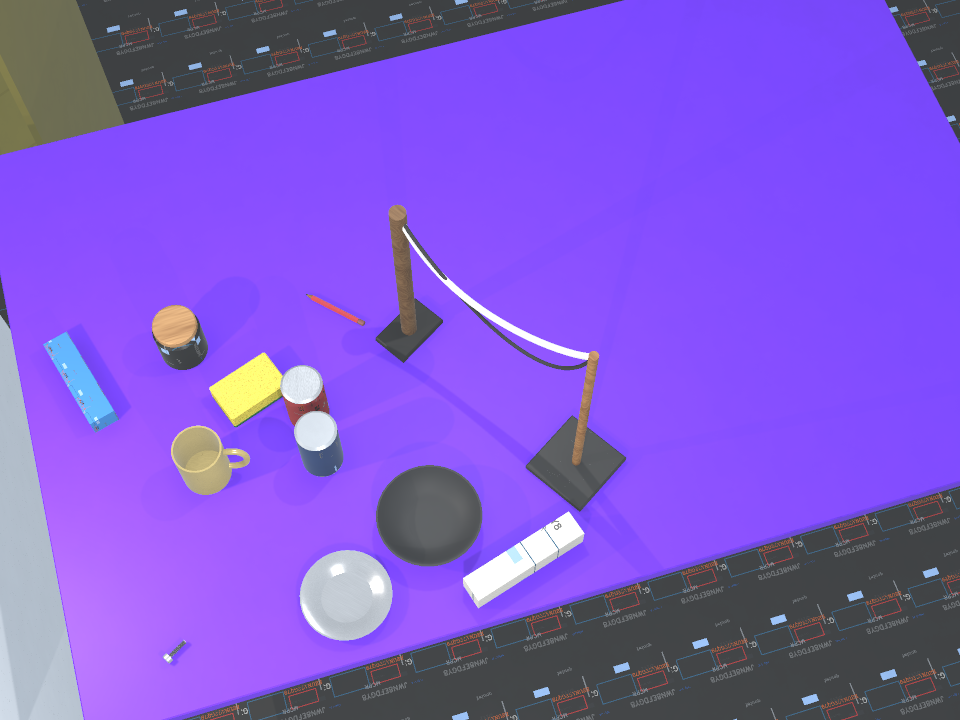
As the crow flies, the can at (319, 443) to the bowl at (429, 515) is 0.22 m.
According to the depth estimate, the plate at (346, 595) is 2.23 m from the camera.
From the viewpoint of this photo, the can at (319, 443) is 2.20 m away.
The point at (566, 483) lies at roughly 2.29 m from the camera.
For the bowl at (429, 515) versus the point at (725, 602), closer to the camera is the bowl at (429, 515).
